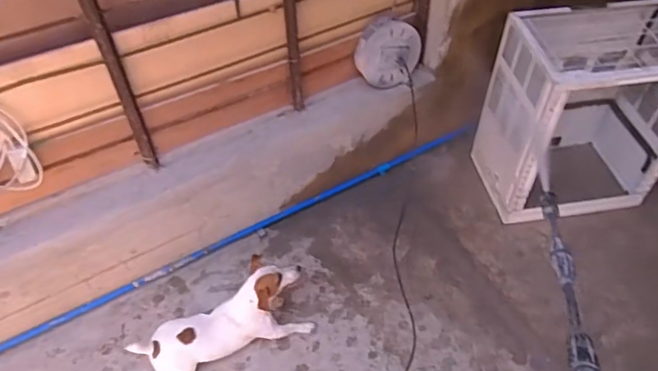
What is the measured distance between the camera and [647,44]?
69.34 inches

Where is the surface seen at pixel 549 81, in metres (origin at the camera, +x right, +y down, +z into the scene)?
(0.644, -0.302, 1.487)

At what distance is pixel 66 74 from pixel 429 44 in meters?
1.18

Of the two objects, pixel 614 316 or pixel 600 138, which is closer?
pixel 614 316

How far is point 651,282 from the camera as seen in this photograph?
1.69m

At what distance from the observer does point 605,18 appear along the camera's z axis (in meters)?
1.72

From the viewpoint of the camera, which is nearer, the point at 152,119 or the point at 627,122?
the point at 152,119

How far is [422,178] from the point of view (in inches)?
82.89

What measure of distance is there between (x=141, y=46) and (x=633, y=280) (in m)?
1.73

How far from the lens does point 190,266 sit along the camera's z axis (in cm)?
187.6

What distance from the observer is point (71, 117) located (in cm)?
142.2

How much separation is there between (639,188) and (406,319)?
3.462 ft

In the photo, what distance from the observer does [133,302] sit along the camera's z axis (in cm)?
180.4

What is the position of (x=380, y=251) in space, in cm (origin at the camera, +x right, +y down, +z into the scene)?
(19.4, 24.7, 190.0)

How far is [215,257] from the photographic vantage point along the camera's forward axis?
1.90 metres

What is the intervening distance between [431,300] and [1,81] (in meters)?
1.40

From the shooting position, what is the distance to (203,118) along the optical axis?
1654mm

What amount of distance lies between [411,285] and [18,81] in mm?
1314

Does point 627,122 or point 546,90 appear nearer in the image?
point 546,90

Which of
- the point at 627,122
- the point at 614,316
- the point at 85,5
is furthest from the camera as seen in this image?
the point at 627,122

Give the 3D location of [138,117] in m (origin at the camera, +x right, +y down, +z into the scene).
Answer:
(-0.554, -0.196, 1.535)

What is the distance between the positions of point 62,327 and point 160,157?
67.9 cm

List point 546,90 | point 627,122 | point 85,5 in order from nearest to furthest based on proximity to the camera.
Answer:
point 85,5
point 546,90
point 627,122
